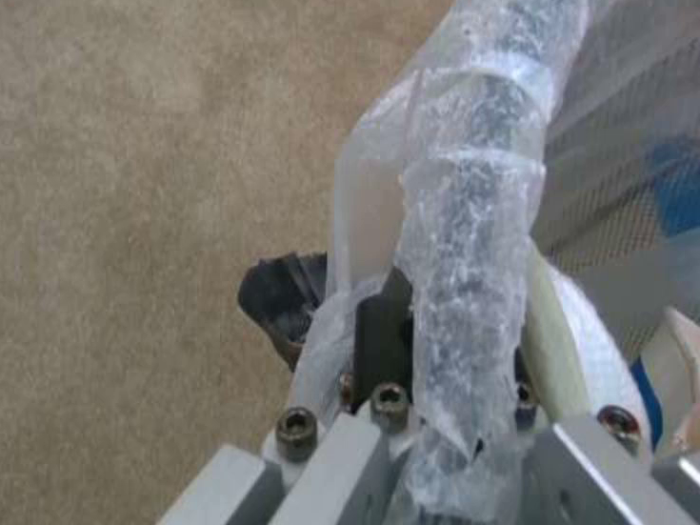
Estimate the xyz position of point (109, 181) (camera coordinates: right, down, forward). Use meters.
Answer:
(-0.243, -0.061, 0.489)

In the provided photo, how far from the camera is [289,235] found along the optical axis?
1.691 feet

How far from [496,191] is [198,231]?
1.395 ft

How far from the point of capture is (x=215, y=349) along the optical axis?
0.434 metres

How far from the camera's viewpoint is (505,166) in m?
0.108

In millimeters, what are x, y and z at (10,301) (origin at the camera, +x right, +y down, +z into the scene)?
(-287, 25, 409)

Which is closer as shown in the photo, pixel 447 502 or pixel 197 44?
pixel 447 502

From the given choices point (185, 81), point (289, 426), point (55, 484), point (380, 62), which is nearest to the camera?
point (289, 426)

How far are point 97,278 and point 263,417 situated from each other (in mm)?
180

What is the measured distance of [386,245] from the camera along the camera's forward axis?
14.7 cm

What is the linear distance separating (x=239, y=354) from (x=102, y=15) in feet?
1.270

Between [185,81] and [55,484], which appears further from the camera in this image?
[185,81]

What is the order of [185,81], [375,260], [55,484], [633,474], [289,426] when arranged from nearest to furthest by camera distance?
[633,474] < [289,426] < [375,260] < [55,484] < [185,81]

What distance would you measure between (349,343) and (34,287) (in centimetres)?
39.1

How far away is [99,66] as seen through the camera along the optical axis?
0.557 metres

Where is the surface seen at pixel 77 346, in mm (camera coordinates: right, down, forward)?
(-230, 54, 405)

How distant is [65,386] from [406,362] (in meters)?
0.369

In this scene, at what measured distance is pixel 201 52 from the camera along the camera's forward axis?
611mm

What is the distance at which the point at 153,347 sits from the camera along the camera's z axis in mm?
420

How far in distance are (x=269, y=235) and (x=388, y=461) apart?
0.428 meters

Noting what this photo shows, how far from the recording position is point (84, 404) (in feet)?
1.261

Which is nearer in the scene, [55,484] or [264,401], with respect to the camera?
[55,484]

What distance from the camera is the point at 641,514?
6.8 centimetres
